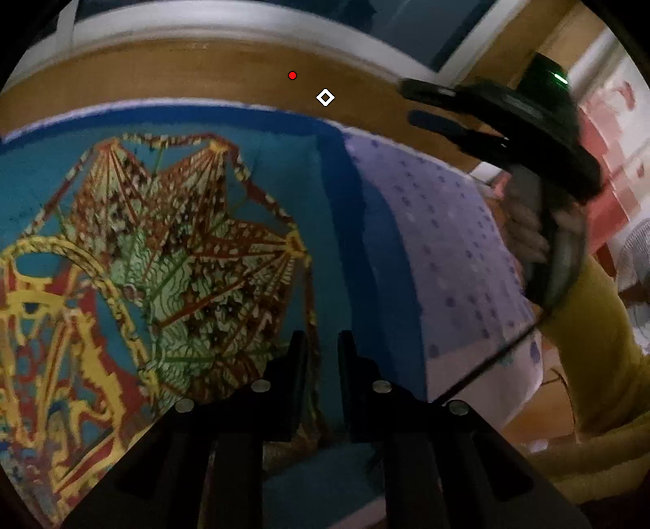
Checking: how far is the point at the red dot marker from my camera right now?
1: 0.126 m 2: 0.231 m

2

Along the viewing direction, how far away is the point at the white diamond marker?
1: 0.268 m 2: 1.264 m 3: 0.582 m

1

